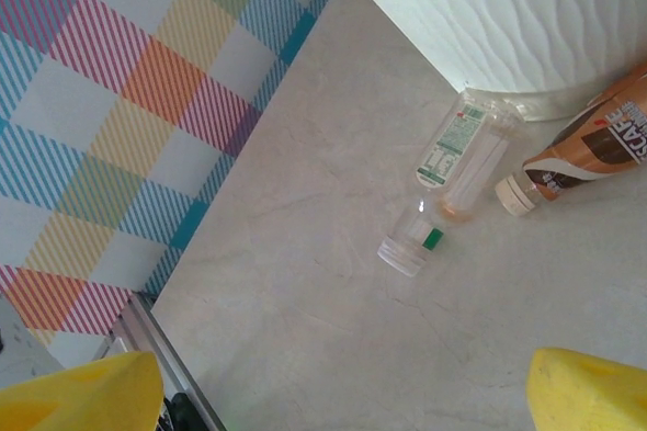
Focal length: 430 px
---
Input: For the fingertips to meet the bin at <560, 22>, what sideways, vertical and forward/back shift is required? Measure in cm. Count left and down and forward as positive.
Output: (-13.4, -6.0, 21.7)
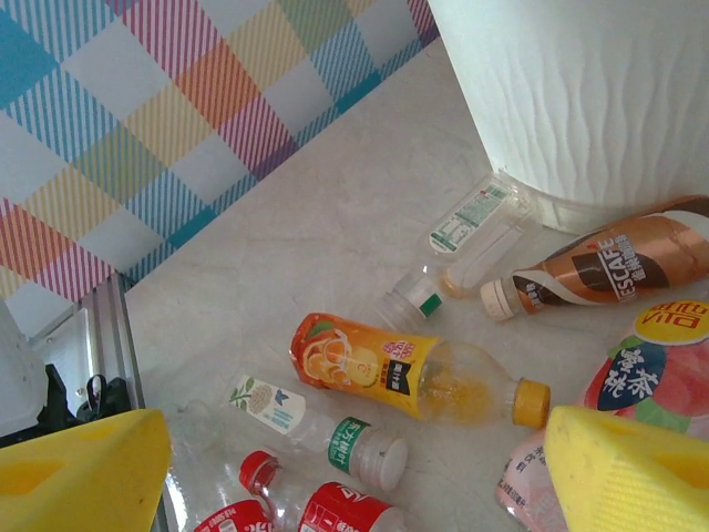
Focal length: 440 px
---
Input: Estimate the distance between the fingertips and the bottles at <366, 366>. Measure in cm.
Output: 24.2
